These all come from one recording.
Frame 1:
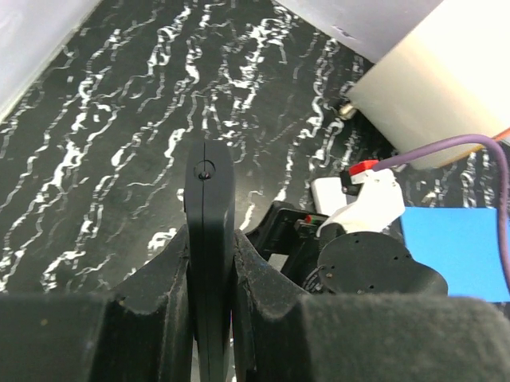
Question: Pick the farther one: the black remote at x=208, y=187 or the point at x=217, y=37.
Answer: the point at x=217, y=37

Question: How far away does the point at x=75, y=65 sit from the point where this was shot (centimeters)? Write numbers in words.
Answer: forty-seven centimetres

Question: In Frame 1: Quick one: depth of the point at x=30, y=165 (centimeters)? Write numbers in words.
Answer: forty centimetres

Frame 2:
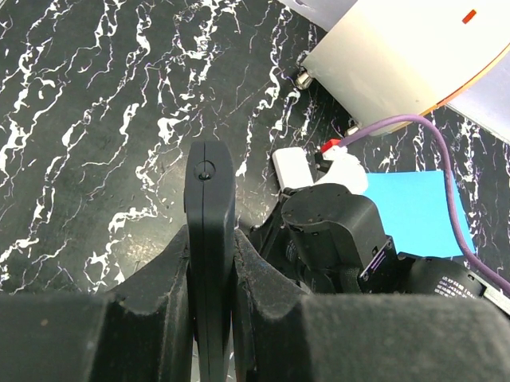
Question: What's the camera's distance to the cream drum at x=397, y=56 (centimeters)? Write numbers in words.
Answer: forty-five centimetres

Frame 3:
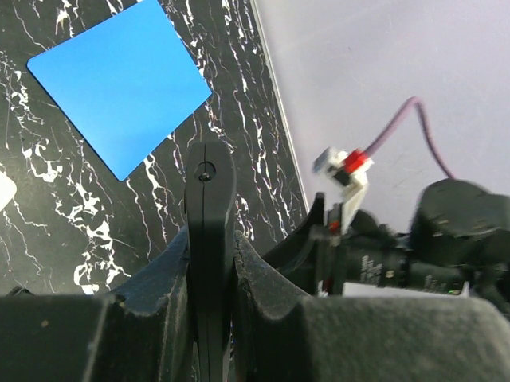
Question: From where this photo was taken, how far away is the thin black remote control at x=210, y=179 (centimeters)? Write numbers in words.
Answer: nine centimetres

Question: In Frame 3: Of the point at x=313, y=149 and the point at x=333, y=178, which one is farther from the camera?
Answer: the point at x=313, y=149

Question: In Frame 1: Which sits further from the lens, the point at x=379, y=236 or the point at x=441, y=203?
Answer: the point at x=441, y=203

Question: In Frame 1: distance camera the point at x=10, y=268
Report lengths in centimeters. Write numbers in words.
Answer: thirty-six centimetres

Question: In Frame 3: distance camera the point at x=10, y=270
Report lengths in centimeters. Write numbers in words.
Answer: twenty-nine centimetres

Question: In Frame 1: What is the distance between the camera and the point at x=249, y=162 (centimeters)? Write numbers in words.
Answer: fifty-two centimetres

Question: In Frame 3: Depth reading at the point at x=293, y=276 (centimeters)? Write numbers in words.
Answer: thirty-four centimetres

